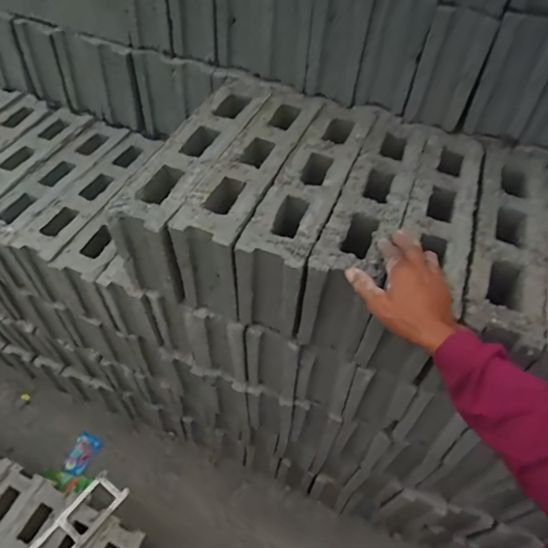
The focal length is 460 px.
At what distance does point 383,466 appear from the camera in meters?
0.994

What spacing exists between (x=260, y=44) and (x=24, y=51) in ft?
2.014

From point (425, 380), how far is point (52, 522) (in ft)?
2.981

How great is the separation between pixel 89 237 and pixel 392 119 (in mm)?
609

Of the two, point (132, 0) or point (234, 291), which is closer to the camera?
point (234, 291)

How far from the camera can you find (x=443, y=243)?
2.062ft

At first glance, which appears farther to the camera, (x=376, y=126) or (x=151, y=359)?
(x=151, y=359)

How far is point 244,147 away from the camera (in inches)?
29.16

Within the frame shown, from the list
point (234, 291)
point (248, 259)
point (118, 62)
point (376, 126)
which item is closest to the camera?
point (248, 259)

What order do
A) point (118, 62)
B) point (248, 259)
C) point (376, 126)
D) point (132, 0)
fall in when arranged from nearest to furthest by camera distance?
point (248, 259), point (376, 126), point (132, 0), point (118, 62)

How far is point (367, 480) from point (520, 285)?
0.692 m

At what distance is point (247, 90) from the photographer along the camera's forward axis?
846 millimetres

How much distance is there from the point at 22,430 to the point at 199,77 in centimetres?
127.4

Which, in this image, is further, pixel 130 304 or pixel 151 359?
pixel 151 359

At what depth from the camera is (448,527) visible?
1108 millimetres

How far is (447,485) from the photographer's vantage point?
93.3 centimetres

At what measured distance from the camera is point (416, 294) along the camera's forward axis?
523mm

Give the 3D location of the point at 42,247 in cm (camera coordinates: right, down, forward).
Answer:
(-43.3, -5.0, 85.1)

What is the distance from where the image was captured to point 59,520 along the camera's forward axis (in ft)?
3.423

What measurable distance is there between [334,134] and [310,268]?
29.7cm

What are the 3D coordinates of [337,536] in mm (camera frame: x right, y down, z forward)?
(182, 754, 1313)

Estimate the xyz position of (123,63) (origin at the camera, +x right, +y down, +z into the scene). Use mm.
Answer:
(-326, -456, 988)

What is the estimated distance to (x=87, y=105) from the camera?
112.0 centimetres
